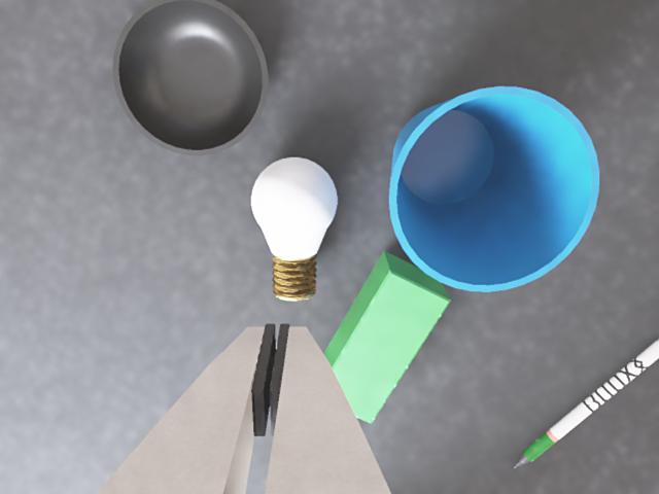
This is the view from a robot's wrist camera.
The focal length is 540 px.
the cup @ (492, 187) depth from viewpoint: 30 cm.
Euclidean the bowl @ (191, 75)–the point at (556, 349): 28 cm.
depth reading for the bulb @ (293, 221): 28 cm.
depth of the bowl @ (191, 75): 30 cm.
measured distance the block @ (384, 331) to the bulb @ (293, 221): 9 cm.
